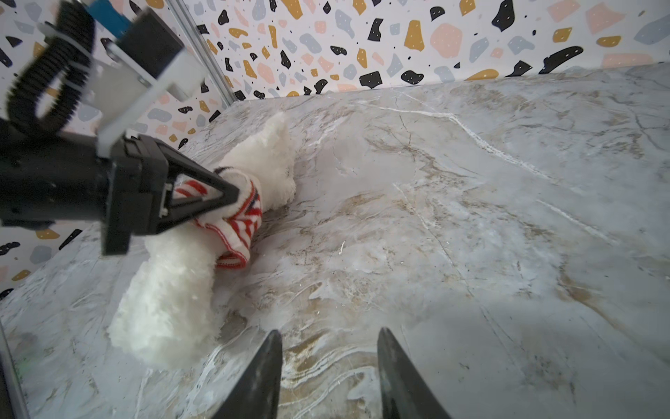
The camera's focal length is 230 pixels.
From the camera's viewpoint, is the striped sweater seen at (241, 221) closer in than the teddy bear seen at (171, 290)? Write 1 for yes and 0 for no.
Answer: 0
Point (127, 167) or point (274, 265), farther from camera?
Answer: point (274, 265)
Which is further off, point (204, 249) or point (596, 375)?
Answer: point (204, 249)
Distance between the striped sweater seen at (241, 221) and point (596, 375) please
In meters, please.
Answer: approx. 0.315 m
Depth reading at point (508, 273)? In meters, please.
Answer: approx. 0.218 m
How far is point (562, 222) from me, looking through this camera? In meters, please.
Answer: approx. 0.233 m
how far apart the teddy bear seen at (171, 290) and point (178, 257)
In meters, please.
Answer: approx. 0.028 m
